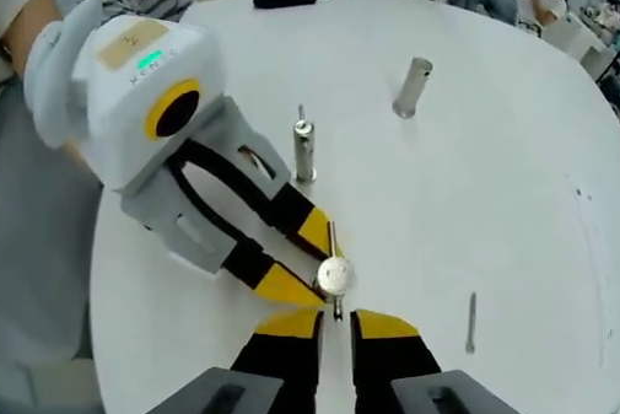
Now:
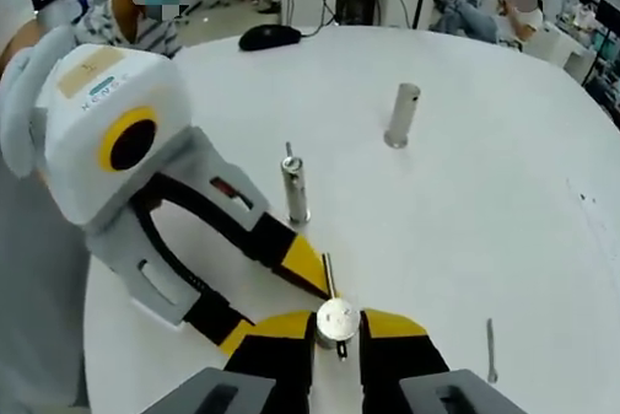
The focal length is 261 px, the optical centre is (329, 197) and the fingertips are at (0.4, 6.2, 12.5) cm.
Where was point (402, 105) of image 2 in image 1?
[413, 79]
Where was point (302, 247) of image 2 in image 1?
[317, 218]
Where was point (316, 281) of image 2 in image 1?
[322, 246]
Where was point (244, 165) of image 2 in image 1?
[268, 133]
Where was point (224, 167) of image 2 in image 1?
[251, 136]
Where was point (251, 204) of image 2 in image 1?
[273, 173]
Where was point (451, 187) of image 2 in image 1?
[453, 163]
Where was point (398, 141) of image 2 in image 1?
[406, 111]
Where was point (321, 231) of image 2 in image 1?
[325, 192]
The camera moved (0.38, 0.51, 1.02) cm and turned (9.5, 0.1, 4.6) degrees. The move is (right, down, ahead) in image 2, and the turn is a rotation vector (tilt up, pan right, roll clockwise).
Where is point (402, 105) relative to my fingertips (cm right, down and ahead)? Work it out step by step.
Match in image 1: (413, 79)
Lens distortion: too large to triangulate
Depth ≈ 21.5 cm
Right of the camera ≈ 6.5 cm
Down from the camera ≈ -8.1 cm
From the fingertips = (right, down, depth) - fingertips = (6.5, -8.1, 21.5) - (0.4, 6.2, 12.5) = (6.1, -14.3, 9.0) cm
Between the fingers? no
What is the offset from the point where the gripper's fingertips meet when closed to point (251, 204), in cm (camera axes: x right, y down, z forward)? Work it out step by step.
Match in image 1: (273, 173)
Lens distortion: too large to triangulate
Depth ≈ 13.4 cm
Right of the camera = (x - centre x) × depth / focal length = (251 - 329) × 13.4 / 261 = -4.0 cm
Down from the camera = (y - centre y) × depth / focal length = (204 - 197) × 13.4 / 261 = 0.4 cm
From the fingertips = (right, down, depth) - fingertips = (-4.0, 0.4, 13.4) - (0.4, 6.2, 12.5) = (-4.4, -5.8, 0.9) cm
Between the fingers? no
